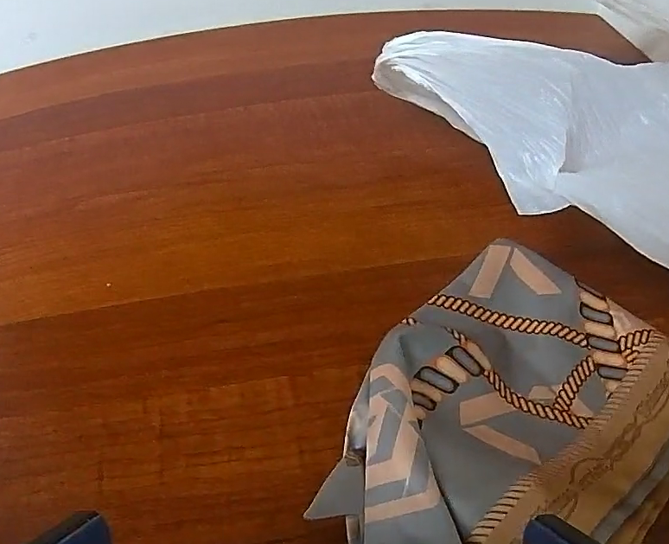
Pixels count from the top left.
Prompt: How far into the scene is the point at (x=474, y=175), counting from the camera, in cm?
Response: Maybe 41.4cm.

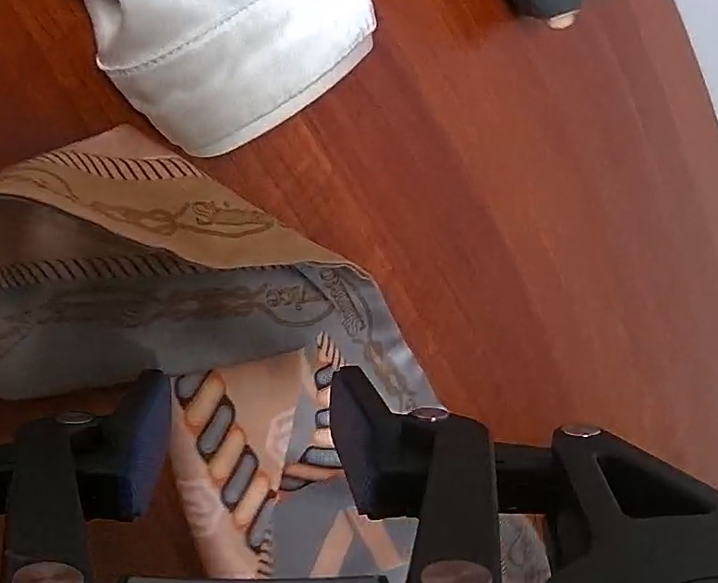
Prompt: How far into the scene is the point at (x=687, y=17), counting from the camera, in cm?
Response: Maybe 50.8cm.

